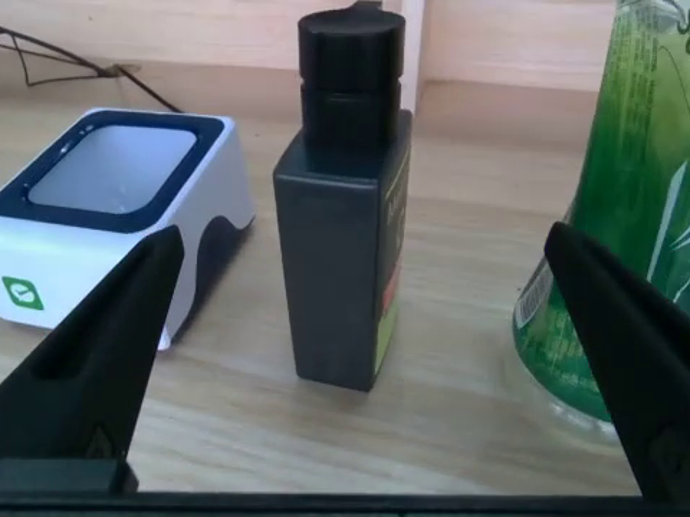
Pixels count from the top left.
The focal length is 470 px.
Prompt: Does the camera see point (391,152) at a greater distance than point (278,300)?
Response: No

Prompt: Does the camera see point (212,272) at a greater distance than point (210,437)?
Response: Yes

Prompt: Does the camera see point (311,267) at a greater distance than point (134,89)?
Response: No

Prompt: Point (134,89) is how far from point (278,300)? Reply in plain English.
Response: The straight-line distance between point (278,300) and point (134,89) is 35.9 cm.

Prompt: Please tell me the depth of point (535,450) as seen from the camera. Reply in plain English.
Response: Point (535,450) sits 17.8 cm from the camera.

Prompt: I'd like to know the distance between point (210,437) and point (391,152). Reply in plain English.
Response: distance from point (210,437) to point (391,152) is roughly 13.1 cm

